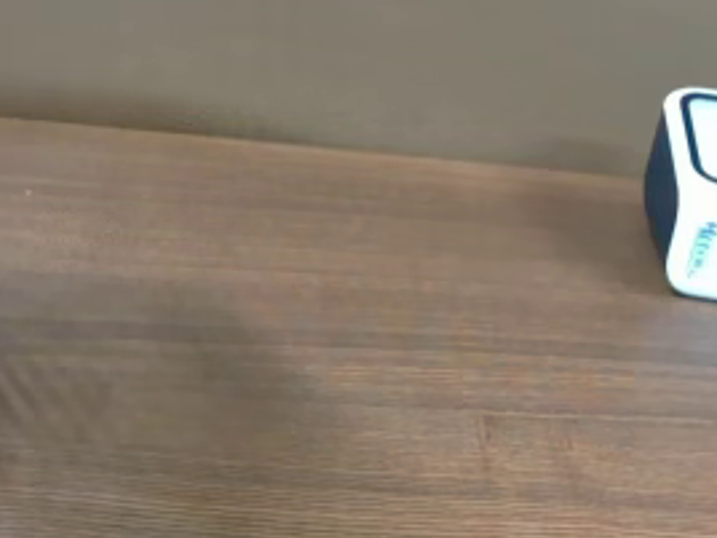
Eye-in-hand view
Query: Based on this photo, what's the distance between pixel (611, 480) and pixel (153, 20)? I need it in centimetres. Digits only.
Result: 42.0
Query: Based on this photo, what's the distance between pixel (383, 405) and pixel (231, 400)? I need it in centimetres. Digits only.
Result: 6.7
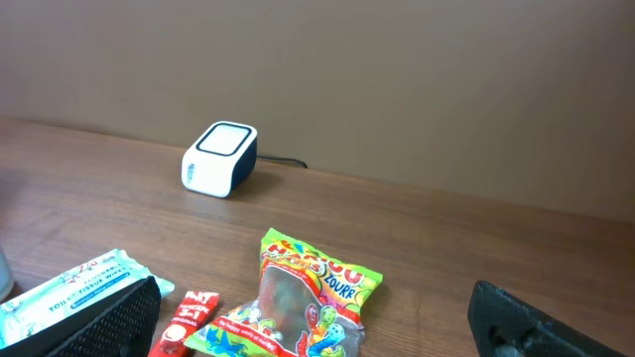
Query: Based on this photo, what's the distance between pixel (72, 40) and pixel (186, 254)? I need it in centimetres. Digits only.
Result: 55.2
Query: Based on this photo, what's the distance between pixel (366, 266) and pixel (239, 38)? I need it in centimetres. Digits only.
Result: 44.5
